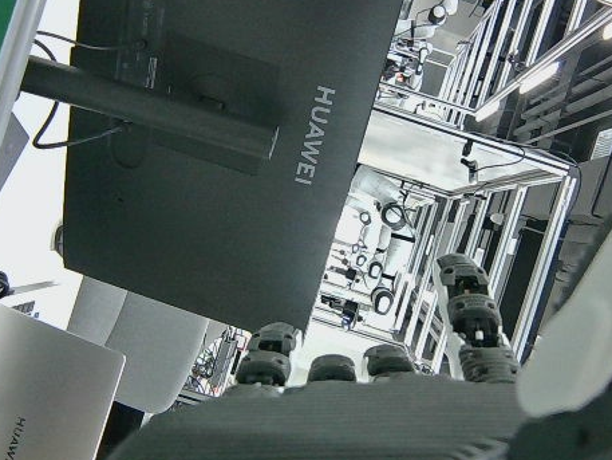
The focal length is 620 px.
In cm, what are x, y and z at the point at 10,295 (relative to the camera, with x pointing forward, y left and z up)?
(87.2, 40.1, -8.9)

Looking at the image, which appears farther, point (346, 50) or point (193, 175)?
point (193, 175)

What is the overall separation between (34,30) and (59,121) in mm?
553

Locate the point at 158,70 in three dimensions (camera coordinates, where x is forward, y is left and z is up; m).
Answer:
(0.652, 0.151, 0.165)

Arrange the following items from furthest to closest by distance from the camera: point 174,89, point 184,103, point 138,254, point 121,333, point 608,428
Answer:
1. point 121,333
2. point 138,254
3. point 174,89
4. point 184,103
5. point 608,428

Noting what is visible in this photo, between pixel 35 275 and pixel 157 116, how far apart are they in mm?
473

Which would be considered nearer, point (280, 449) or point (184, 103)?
point (280, 449)

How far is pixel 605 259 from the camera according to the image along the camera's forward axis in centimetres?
7.5

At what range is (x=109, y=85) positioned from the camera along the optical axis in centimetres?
57.6

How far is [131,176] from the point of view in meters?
0.70

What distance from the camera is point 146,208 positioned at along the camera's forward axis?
0.72 metres

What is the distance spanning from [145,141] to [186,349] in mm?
1204

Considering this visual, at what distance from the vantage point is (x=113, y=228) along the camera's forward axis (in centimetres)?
73.8

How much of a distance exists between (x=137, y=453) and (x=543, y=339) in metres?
0.06

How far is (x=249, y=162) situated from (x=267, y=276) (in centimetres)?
13.8

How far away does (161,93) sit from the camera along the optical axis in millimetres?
586

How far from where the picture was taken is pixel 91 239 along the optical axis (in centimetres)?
75.1

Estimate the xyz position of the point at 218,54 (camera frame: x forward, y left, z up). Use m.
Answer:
(0.631, 0.087, 0.177)

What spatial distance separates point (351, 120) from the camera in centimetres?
62.9

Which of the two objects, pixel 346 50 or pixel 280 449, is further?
pixel 346 50

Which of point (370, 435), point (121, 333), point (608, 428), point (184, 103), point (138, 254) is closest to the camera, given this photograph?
point (608, 428)

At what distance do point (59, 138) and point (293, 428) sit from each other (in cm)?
77.0

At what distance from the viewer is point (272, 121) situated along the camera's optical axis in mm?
643
